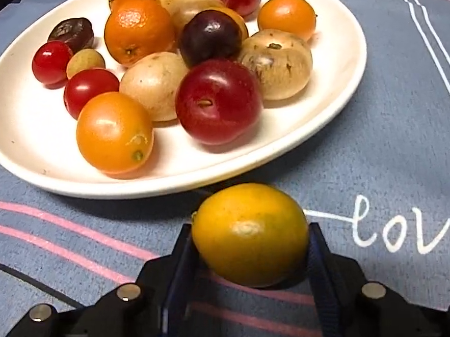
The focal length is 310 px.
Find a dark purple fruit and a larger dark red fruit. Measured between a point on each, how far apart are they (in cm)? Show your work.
Dark purple fruit: pixel (212, 35), depth ~ 14.1 cm
Larger dark red fruit: pixel (218, 100), depth ~ 12.5 cm
Difference in the image plane ~ 3.5 cm
Depth difference = 14.1 - 12.5 = 1.6 cm
Total distance = sqrt(difference in the image plane**2 + depth difference**2) = sqrt(3.5**2 + 1.6**2) = 3.8 cm
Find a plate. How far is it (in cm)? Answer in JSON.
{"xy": [26, 125], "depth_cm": 15.6}
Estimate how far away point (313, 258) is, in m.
0.101
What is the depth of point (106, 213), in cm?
13.3
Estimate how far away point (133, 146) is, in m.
0.120
